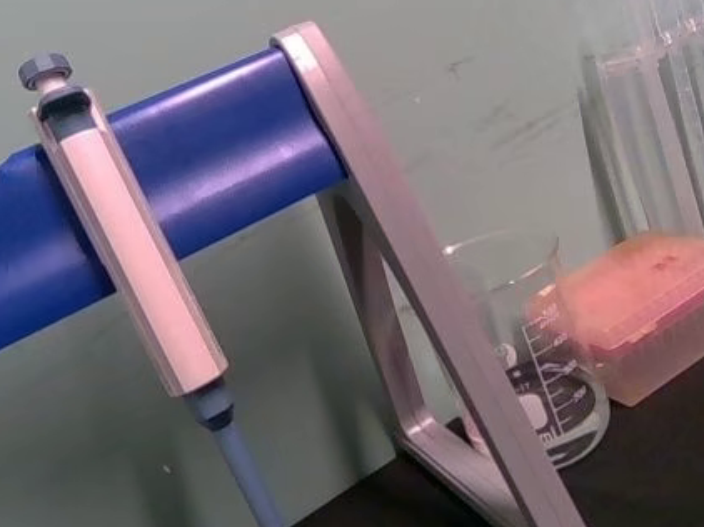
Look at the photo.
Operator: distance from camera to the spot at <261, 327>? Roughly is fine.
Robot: ~51 centimeters
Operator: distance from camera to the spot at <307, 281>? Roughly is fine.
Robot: ~51 centimeters
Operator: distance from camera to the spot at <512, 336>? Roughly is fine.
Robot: ~46 centimeters
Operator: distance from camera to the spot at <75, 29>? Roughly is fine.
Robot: ~44 centimeters
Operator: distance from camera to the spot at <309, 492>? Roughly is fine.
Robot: ~54 centimeters
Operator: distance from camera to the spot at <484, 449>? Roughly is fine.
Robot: ~47 centimeters
